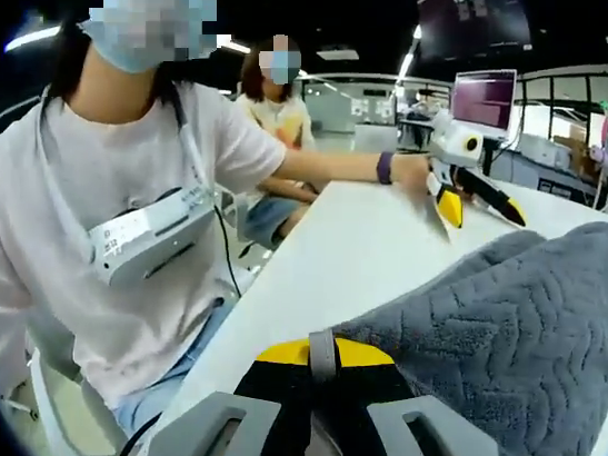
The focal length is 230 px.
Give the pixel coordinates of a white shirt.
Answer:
[100,182]

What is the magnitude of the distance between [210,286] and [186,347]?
10.6 cm

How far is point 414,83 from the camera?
14.143ft

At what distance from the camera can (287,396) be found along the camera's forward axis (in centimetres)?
6.1

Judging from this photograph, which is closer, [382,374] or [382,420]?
[382,420]

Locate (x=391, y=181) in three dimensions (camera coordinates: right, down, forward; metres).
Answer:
(0.163, -0.087, 0.413)

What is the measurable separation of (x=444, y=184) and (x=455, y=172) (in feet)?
0.28

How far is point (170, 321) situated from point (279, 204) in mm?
618

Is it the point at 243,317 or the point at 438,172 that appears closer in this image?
the point at 243,317

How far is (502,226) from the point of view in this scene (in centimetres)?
25.9

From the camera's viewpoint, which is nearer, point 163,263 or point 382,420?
point 382,420

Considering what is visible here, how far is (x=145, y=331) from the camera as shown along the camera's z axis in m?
0.21

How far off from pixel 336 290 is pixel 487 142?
0.77 meters

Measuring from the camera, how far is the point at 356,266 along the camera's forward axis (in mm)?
205

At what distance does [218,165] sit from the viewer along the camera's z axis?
0.36 meters

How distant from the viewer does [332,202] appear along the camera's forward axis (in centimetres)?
34.3

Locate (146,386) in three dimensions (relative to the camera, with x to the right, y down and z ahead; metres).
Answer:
(-0.219, 0.209, 0.208)

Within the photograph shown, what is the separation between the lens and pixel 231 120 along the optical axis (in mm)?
340
